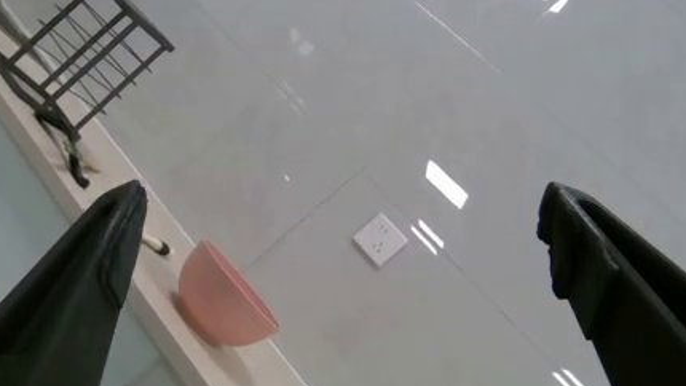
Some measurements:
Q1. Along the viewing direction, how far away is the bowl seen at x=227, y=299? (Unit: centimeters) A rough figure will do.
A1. Around 55 cm.

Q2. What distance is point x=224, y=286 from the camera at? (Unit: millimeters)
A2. Estimated at 554 mm.

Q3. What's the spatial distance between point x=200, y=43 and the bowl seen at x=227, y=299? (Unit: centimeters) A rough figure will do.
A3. roughly 97 cm

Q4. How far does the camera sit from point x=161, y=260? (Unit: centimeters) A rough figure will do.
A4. Somewhere near 69 cm.

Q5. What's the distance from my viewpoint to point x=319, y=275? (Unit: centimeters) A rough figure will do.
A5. Maybe 110 cm.

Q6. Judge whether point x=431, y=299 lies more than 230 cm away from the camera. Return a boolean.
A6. false

